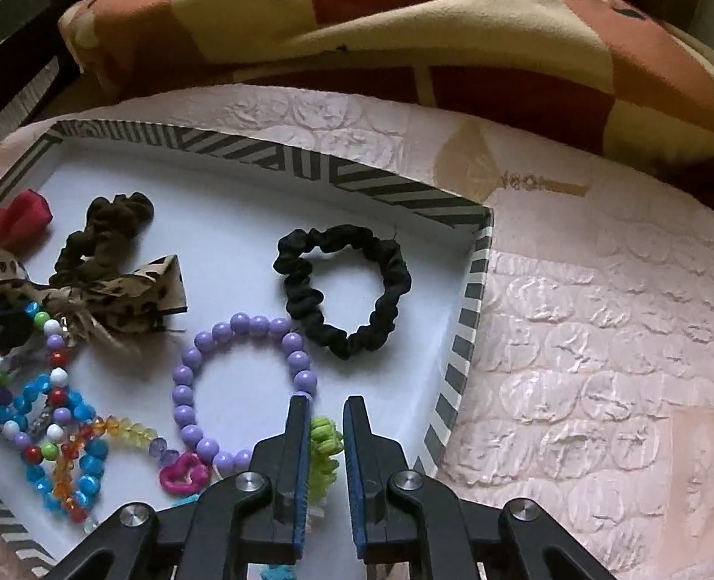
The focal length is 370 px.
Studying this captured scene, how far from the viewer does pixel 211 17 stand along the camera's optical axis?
189 mm

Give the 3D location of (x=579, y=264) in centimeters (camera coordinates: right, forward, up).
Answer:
(13.3, 19.4, 1.7)

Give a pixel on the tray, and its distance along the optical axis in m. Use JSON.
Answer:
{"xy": [462, 343], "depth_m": 0.134}

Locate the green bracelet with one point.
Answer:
(324, 444)

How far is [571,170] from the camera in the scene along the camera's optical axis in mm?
211

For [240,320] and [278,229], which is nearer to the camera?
[240,320]

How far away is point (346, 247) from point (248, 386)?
0.268ft

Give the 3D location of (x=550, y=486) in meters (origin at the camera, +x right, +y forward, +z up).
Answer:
(0.089, 0.134, -0.085)

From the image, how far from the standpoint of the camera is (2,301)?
0.13m

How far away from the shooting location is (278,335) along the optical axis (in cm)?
15.7

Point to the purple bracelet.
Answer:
(243, 386)

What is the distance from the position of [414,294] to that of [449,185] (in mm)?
78

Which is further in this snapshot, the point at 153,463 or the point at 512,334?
the point at 512,334

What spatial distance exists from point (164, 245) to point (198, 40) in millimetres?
155

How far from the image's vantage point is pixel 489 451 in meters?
0.14

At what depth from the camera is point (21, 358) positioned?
0.459 feet

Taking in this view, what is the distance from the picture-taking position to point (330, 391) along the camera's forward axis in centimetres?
15.0

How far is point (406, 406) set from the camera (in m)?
0.15

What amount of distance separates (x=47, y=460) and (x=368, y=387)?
0.491 ft
